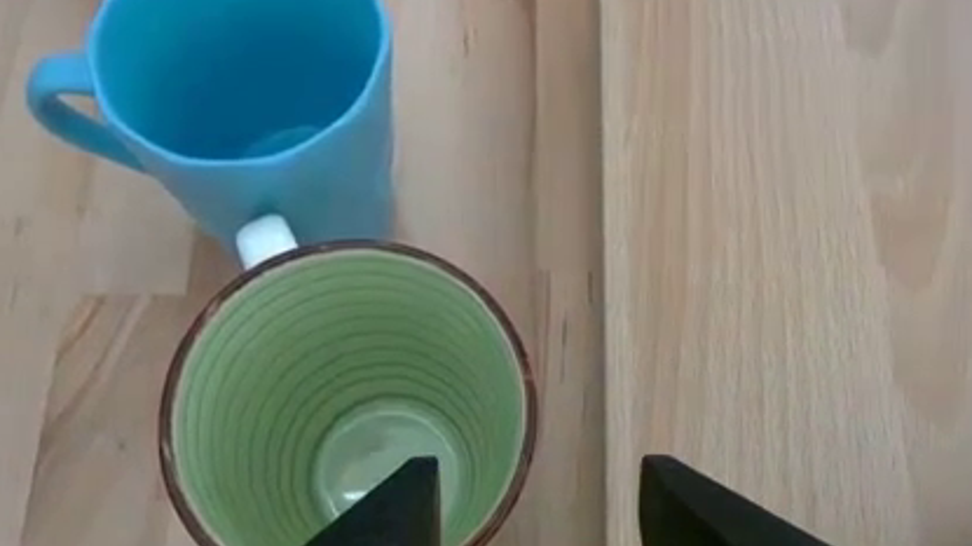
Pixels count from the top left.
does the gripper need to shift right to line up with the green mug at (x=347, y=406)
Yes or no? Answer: no
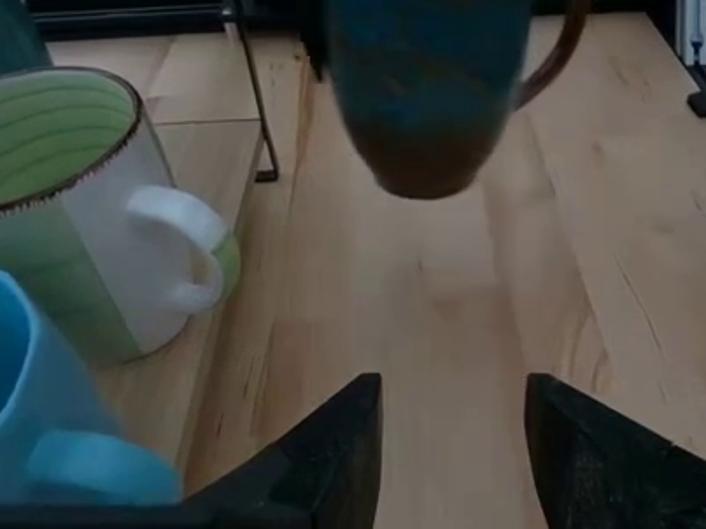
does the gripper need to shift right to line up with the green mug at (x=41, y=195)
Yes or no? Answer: no
